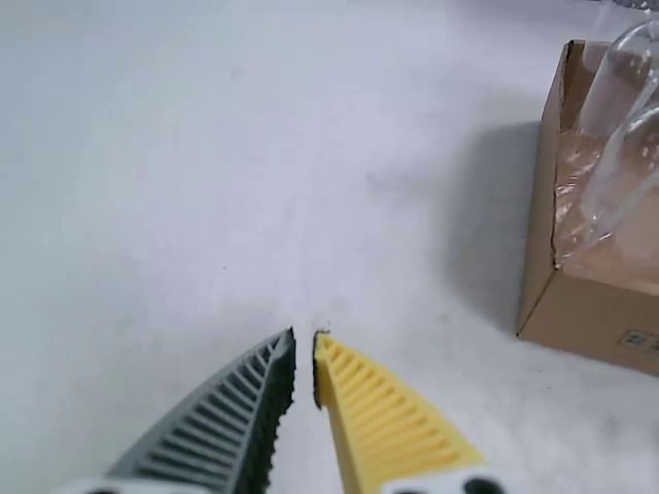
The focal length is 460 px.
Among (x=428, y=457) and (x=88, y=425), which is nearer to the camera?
(x=428, y=457)

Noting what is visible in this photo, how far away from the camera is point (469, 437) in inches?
6.65

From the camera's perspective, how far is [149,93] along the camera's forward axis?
0.29m

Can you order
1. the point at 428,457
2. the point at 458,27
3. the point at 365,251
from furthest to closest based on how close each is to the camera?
the point at 458,27 → the point at 365,251 → the point at 428,457

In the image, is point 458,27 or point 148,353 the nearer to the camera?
point 148,353

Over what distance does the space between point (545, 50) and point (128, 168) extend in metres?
0.27

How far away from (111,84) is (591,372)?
1.010 feet

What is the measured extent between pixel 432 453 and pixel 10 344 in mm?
189

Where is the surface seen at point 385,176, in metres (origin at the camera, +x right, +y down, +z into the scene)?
(0.029, -0.038, 0.244)

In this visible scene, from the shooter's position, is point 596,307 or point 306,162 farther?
point 306,162

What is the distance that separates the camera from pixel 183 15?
34.3 cm

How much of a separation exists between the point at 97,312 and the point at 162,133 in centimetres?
11.5

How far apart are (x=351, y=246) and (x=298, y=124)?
9.3 centimetres

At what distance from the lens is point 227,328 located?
7.75 inches

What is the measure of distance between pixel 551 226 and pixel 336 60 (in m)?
0.20

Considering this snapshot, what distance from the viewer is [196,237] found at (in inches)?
8.89

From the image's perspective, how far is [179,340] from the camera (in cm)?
19.5

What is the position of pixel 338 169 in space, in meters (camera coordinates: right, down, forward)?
(0.004, -0.042, 0.249)

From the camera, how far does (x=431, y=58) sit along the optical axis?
303mm

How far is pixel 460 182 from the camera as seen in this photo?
0.24 metres

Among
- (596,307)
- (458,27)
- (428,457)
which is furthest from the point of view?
(458,27)

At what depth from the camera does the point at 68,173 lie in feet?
0.83

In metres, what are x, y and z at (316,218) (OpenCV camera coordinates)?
(-0.007, -0.014, 0.229)
